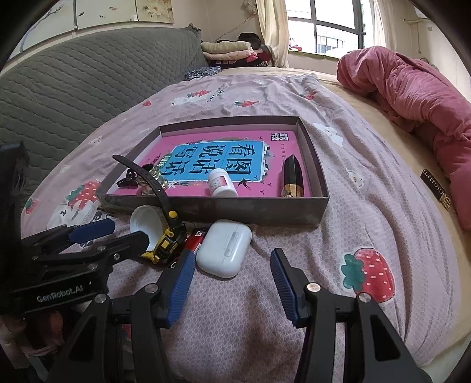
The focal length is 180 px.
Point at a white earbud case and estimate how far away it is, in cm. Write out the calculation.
Position in the image: (225, 248)
Opposite edges: (213, 276), (233, 221)
Span in the image = √((233 − 213)² + (276 − 221)²) = 59 px
True span ≈ 5.7 cm
Depth = focal length × true span ÷ span in the image = 180 × 5.7 ÷ 59 = 17.4 cm
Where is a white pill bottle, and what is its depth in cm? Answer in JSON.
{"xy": [221, 184], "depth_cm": 18.4}
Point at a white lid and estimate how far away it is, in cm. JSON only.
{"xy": [146, 225], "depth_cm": 18.6}
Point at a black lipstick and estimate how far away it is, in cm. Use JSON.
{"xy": [292, 177], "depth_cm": 18.8}
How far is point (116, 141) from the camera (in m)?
0.407
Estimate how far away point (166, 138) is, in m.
0.363
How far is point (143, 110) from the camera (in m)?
0.580
